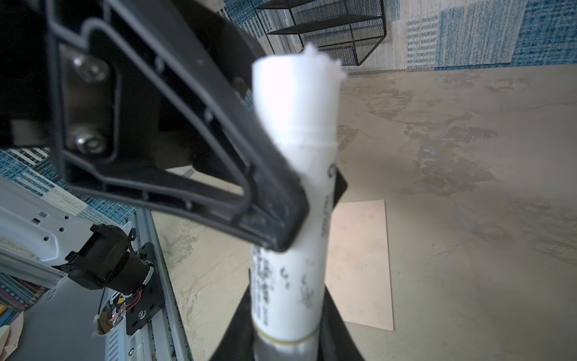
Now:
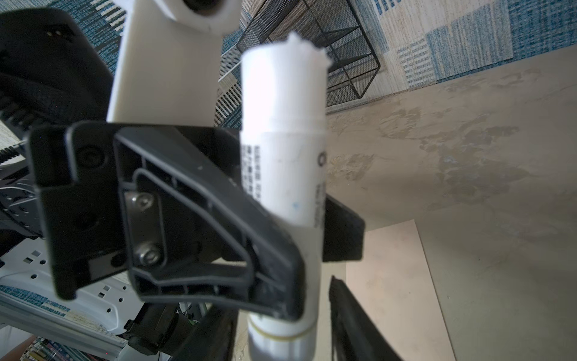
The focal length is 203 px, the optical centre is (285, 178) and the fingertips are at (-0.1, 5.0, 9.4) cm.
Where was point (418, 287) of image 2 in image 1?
[375, 261]
